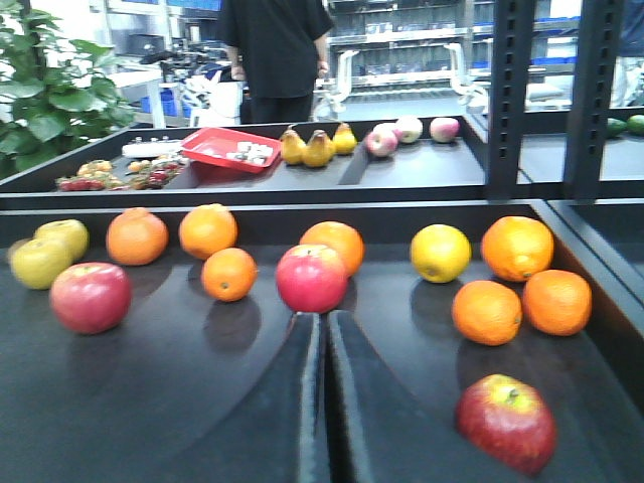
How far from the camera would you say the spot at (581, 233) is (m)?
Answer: 0.698
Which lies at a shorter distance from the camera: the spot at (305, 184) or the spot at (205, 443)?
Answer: spot at (205, 443)
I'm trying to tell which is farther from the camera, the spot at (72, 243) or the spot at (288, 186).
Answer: spot at (288, 186)
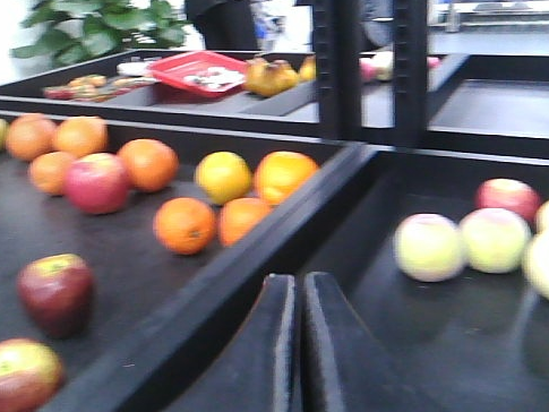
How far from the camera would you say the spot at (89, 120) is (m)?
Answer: 1.111
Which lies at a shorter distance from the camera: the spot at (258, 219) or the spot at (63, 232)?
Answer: spot at (258, 219)
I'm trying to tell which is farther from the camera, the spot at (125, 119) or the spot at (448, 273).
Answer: spot at (125, 119)
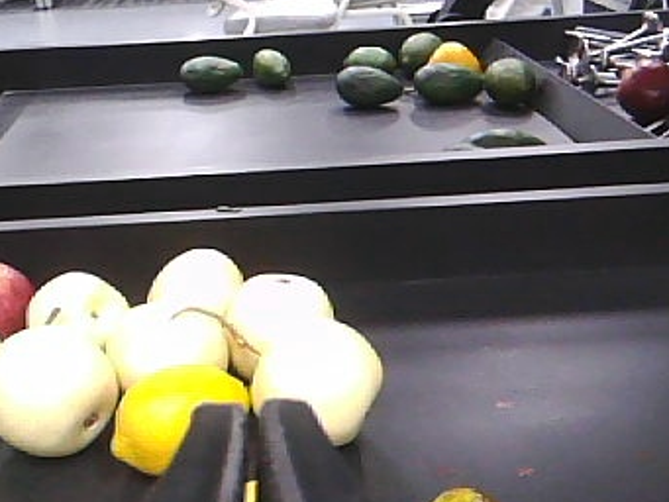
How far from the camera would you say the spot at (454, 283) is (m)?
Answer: 0.857
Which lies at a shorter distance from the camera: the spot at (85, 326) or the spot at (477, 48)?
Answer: spot at (85, 326)
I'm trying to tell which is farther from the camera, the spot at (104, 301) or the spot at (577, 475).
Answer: spot at (104, 301)
